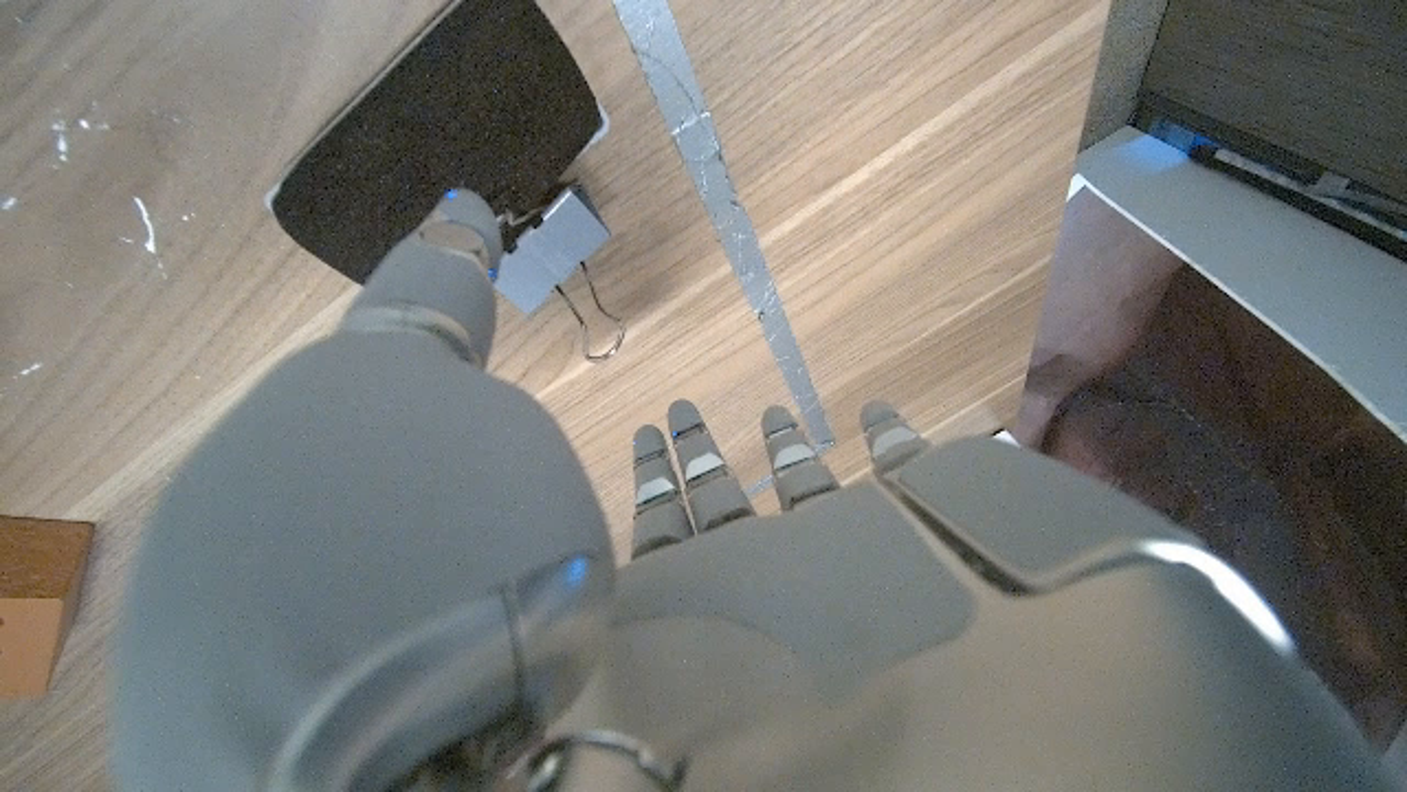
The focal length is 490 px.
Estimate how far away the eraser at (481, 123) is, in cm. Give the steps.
Actual span ≈ 11.0 cm
Endpoints: (334, 267), (564, 43)
Span in the image = √((564 - 334)² + (267 - 43)²) = 321 px
Depth = focal length × actual span / span in the image = 490 × 11.0 / 321 = 16.8 cm
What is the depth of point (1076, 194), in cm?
65.3
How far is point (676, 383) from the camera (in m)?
0.33
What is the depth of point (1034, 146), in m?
0.30
